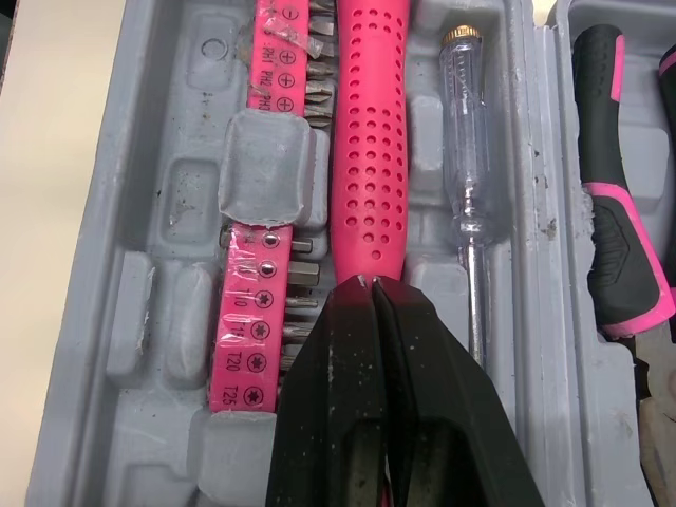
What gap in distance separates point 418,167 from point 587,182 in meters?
0.051

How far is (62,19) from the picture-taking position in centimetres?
13.2

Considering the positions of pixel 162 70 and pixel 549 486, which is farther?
pixel 162 70

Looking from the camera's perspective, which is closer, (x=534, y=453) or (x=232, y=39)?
(x=534, y=453)

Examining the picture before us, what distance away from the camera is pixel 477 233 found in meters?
0.117

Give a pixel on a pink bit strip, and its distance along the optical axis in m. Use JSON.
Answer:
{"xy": [264, 285], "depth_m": 0.103}

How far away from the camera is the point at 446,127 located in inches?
4.94

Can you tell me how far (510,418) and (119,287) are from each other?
0.339ft

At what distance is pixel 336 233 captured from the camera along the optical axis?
4.33 inches

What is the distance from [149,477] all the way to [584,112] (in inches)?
6.23

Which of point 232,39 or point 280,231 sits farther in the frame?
point 232,39

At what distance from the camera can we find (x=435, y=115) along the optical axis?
12.5 centimetres

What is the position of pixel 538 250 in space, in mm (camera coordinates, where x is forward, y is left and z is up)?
(111, -54, 1)

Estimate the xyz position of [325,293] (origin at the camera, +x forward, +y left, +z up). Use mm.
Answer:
(112, 3, -10)

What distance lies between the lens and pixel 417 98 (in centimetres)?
12.6

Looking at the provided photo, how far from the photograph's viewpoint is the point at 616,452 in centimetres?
10.5

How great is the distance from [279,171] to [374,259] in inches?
1.34

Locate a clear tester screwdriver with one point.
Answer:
(467, 180)

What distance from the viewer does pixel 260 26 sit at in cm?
11.9
